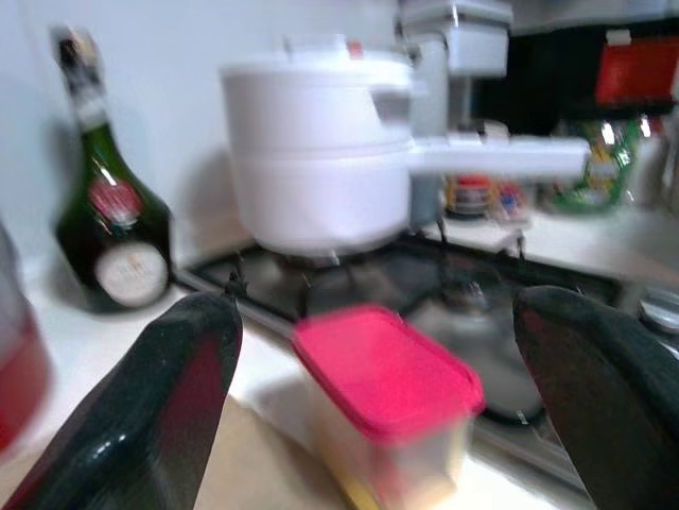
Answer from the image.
Ranking pixel (40,346) and pixel (167,358) by depth, the farther comes out as pixel (40,346).
Ranking pixel (467,192) and pixel (446,370) by depth, the farther comes out as pixel (467,192).
Ranking pixel (238,95) and pixel (213,351) by depth, the farther comes out as pixel (238,95).
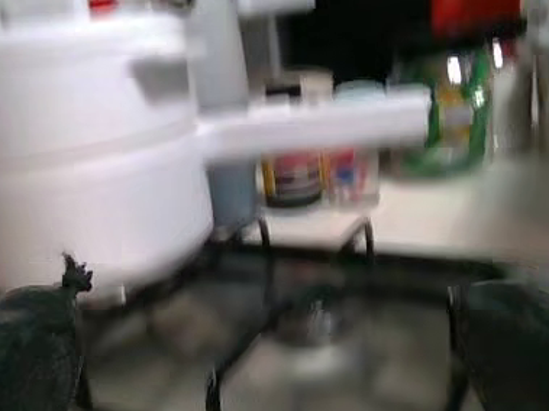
Ranking pixel (168,374) and pixel (9,23) by depth, the farther comes out as pixel (9,23).
Ranking pixel (509,143) and pixel (275,256) by depth, the farther comes out as pixel (509,143).
Ranking pixel (542,371) and pixel (58,175) by depth, the farther comes out as pixel (58,175).
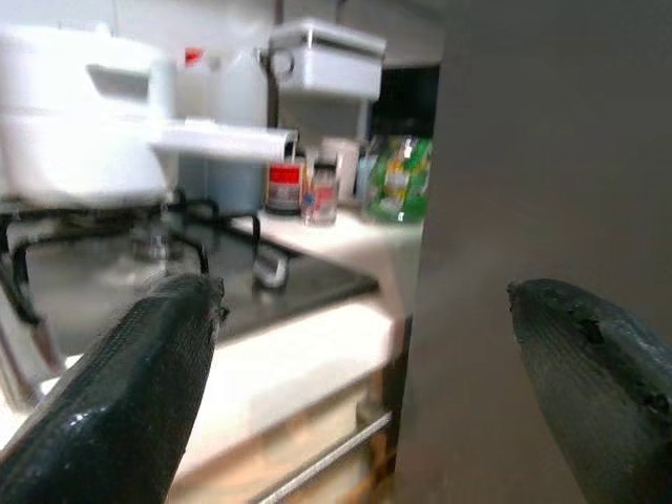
Ranking pixel (214,456) and pixel (396,353) by depth, the farther comes out as pixel (396,353).
Ranking pixel (317,170) and pixel (654,480) by depth, the farther comes out as pixel (317,170).
Ranking pixel (162,489) and pixel (57,300) by depth, the farther comes out as pixel (57,300).
